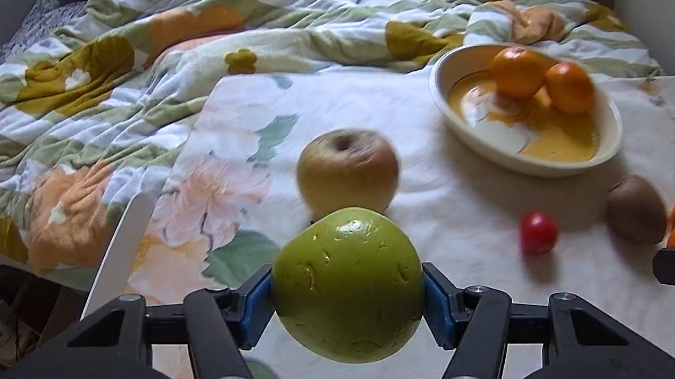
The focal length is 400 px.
### From this vantage point, how far off is the pale floral sheet seen at 228,205? [mm]
305 millimetres

### Before I do anything, I need to know how wide the green apple seen at 347,282 is. [mm]
48 millimetres

### How far would I have to move to get from the green apple seen at 347,282 to the green-striped flowered blanket seen at 36,165 in a straight line? [mm]
796 millimetres

### Kindly provide the distance between the cream bowl seen at 461,61 and the pale floral sheet seen at 228,205. [mm]
280 millimetres

